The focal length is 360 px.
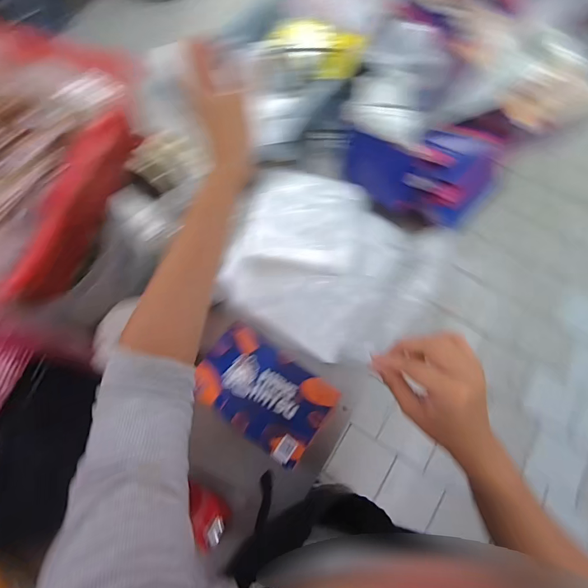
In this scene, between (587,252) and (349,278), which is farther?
(587,252)

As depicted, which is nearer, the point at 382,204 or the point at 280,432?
the point at 280,432

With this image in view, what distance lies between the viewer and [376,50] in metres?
0.676

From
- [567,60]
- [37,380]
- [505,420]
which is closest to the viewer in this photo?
[37,380]

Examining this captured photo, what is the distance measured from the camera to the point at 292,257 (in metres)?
0.668

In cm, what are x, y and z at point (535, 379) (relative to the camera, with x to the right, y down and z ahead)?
(100.3, 35.7, 149.5)

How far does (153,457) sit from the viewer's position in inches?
10.55

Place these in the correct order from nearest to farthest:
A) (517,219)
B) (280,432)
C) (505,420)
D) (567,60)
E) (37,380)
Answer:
(280,432) → (37,380) → (567,60) → (505,420) → (517,219)

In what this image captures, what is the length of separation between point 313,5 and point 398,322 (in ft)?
2.564

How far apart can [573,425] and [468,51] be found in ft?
4.664

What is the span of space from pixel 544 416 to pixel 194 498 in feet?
4.592

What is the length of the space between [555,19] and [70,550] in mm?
995

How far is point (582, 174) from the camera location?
1491 mm

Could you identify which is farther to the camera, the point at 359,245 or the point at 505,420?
the point at 505,420

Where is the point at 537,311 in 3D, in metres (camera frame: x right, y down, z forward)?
(1.045, 0.076, 1.543)

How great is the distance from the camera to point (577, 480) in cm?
132.2

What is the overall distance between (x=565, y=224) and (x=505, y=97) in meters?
1.145

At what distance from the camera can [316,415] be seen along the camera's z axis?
462 mm

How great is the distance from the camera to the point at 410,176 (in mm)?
681

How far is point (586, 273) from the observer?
1.515 metres

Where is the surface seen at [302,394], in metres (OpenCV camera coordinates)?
(0.011, 0.130, 0.466)

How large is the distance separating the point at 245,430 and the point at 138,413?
0.661 ft

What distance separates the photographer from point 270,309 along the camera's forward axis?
64.7 cm
